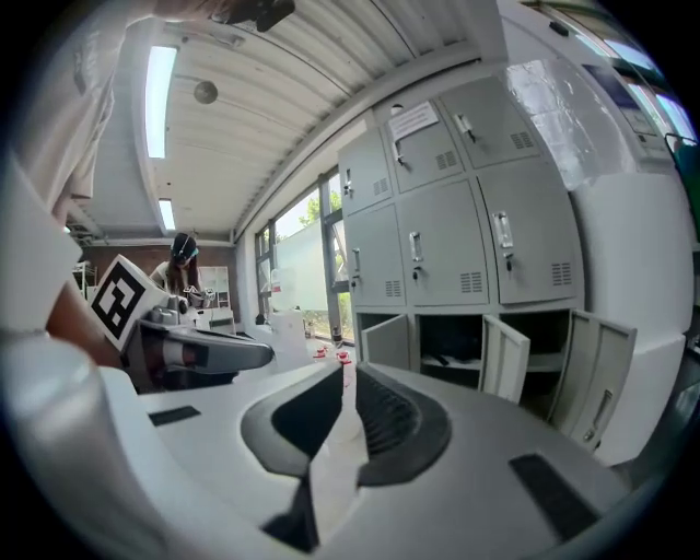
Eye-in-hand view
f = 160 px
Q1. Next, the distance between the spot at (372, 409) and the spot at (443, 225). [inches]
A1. ~23.3 inches.

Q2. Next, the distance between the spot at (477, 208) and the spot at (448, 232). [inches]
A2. ~4.9 inches.

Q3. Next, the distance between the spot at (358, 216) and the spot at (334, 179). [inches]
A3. ~63.6 inches.

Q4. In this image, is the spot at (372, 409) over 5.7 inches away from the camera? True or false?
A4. False.

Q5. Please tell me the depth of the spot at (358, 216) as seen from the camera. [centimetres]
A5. ~76.0 centimetres.

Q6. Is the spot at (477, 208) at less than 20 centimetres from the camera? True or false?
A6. False.

